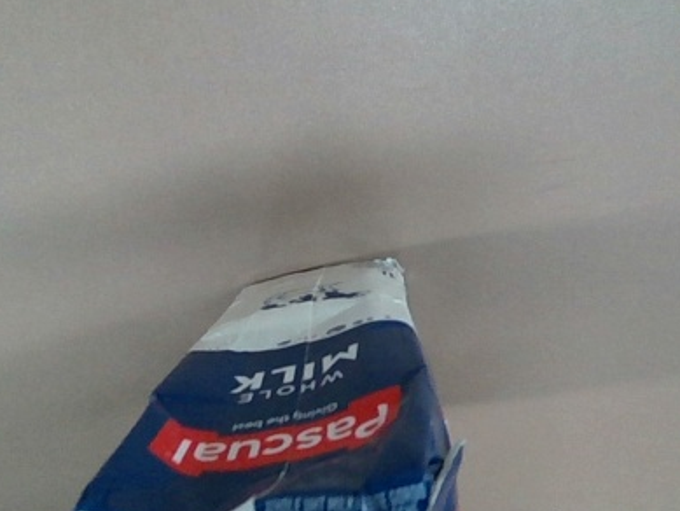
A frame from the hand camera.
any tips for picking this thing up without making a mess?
grip it gently around the sides and keep it steady, since squeezing too hard could crush it or make it leak.
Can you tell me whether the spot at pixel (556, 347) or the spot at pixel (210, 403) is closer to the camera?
The spot at pixel (210, 403).
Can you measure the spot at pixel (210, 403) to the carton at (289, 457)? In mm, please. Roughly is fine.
38 mm.
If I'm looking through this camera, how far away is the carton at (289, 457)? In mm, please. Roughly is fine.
131 mm.
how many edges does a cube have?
twelve edges
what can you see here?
a milk carton and a plain pale surface
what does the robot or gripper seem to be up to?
it looks like it's handling or getting close to a milk carton, though the exact task isn't clear.
